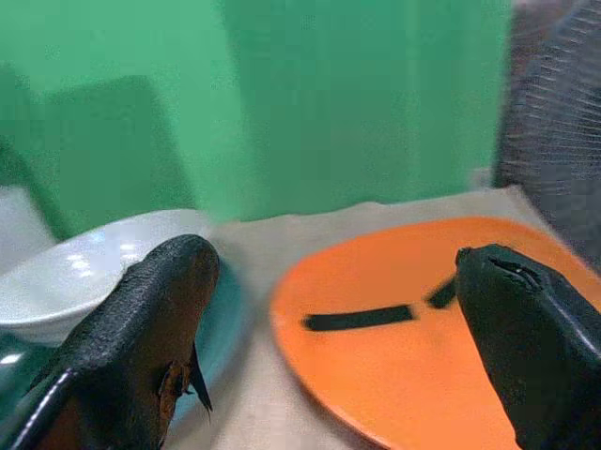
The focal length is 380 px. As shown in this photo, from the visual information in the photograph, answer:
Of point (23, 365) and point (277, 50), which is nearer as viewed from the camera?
point (23, 365)

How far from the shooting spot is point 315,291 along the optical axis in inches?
11.76

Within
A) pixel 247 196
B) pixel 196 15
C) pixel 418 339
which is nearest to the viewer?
pixel 418 339

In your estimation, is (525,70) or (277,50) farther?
(525,70)

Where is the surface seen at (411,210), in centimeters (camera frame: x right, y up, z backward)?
(11.5, 1.5, -40.4)

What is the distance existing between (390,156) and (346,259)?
0.136 metres

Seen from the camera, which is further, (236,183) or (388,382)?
(236,183)

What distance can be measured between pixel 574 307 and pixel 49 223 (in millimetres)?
517

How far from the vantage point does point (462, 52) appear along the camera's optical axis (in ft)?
1.158

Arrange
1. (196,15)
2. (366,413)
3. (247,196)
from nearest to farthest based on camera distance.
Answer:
(366,413) → (196,15) → (247,196)

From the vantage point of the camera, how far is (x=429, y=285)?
11.48 inches

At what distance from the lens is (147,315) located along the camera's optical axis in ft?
0.212

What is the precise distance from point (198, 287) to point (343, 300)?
21.2 cm

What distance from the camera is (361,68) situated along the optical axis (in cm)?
36.3

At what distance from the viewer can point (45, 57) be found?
1.209 feet

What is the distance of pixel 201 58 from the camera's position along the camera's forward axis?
14.37 inches

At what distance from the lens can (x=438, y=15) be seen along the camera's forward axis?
34.1cm

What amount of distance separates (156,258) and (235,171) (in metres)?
0.343

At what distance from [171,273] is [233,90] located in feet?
1.103

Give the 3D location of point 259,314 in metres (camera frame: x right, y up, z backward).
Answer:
(-0.034, -0.070, -0.297)

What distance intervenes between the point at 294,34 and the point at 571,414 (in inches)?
14.24

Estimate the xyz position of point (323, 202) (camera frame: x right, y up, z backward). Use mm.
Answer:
(23, 26, -426)

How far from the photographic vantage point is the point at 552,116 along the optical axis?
1.427 feet
